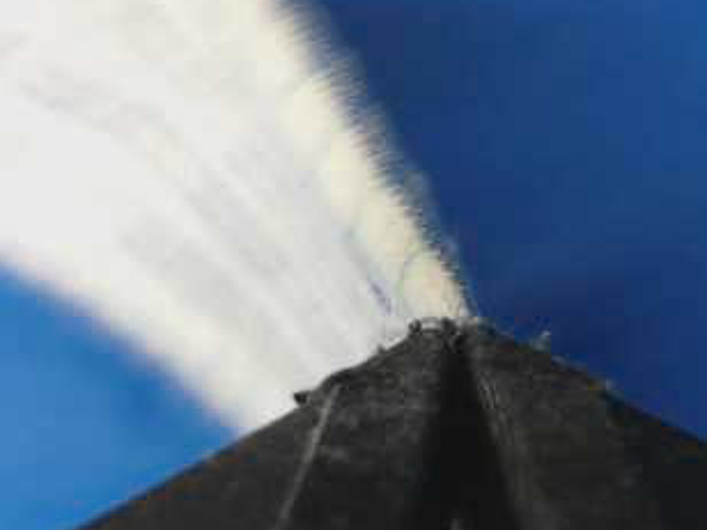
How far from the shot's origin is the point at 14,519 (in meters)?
0.351

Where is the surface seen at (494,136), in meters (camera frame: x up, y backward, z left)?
(0.031, -0.362, -0.034)

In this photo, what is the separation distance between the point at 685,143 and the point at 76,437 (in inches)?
6.25

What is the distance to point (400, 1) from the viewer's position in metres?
0.383

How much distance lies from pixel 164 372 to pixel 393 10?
0.110 m

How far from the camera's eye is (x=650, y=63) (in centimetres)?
35.8

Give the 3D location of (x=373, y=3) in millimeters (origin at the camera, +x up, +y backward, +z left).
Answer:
(67, -385, -5)

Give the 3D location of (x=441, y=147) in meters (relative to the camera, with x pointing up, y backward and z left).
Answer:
(0.029, -0.365, -0.022)

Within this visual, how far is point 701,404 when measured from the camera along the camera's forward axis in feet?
1.064

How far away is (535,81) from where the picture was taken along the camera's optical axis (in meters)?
0.365

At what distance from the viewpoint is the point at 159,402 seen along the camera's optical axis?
35.0cm

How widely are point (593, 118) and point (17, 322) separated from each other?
0.148m

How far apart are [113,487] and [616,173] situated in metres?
0.138

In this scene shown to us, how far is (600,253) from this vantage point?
1.127ft

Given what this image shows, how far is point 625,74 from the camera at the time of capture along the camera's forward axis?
35.9cm

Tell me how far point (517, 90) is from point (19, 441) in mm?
146

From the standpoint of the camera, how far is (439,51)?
1.229ft
